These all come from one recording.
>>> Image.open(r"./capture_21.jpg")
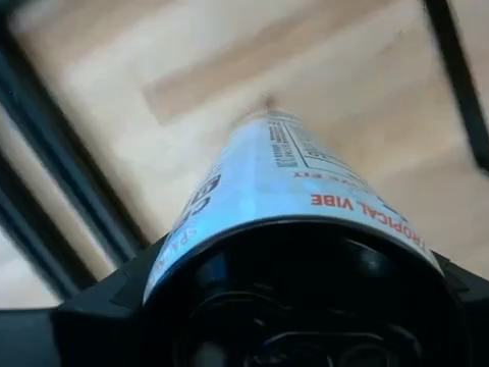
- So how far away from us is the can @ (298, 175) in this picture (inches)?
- 3.0 inches
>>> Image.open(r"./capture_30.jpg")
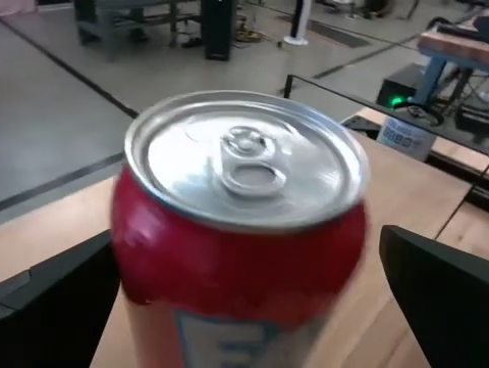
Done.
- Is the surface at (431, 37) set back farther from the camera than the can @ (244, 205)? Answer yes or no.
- yes
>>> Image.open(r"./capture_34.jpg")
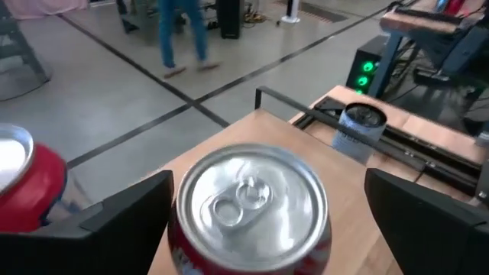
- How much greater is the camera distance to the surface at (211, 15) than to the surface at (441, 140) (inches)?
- 122.4 inches
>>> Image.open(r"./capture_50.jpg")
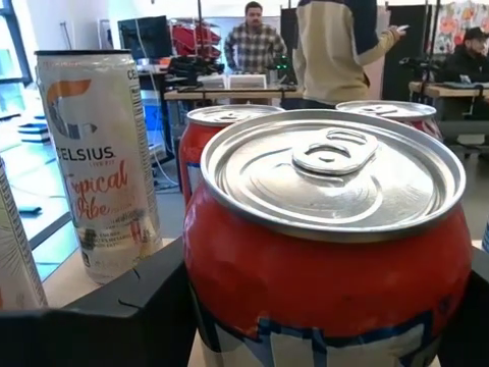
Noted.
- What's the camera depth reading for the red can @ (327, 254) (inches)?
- 2.3 inches
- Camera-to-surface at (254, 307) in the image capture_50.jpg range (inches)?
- 2.5 inches
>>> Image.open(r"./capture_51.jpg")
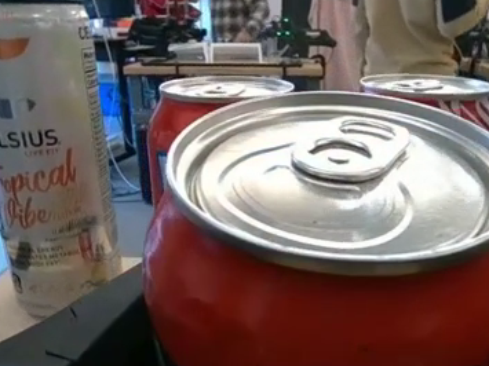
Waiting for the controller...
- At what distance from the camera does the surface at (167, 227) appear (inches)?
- 2.9 inches
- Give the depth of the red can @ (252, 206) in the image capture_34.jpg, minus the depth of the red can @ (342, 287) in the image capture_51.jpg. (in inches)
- 1.3 inches
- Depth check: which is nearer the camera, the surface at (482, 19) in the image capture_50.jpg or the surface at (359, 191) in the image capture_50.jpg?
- the surface at (359, 191) in the image capture_50.jpg
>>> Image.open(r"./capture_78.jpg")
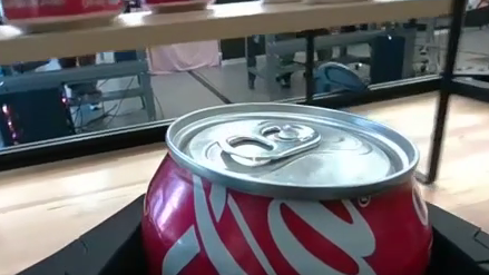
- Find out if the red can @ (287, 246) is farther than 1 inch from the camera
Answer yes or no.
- yes
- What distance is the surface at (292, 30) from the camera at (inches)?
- 8.6 inches
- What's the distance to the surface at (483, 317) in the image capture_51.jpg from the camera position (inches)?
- 2.3 inches
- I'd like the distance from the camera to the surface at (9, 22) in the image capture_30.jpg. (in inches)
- 148.0 inches
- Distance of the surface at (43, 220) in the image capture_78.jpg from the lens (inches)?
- 11.2 inches
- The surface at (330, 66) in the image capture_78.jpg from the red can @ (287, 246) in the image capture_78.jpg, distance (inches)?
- 20.4 inches
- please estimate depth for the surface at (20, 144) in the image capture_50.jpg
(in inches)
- 171.5 inches
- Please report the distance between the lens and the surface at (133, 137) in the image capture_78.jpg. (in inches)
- 16.6 inches
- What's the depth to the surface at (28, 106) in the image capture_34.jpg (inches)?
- 80.1 inches
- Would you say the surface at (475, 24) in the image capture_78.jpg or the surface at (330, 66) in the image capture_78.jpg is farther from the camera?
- the surface at (475, 24) in the image capture_78.jpg
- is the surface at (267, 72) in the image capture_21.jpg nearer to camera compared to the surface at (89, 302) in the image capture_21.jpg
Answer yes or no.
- no
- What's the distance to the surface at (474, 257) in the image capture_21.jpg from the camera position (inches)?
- 8.4 inches
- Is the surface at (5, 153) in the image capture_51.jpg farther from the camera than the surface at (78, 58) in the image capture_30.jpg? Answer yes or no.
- no
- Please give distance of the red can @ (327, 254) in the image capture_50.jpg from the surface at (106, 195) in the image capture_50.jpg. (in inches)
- 7.4 inches
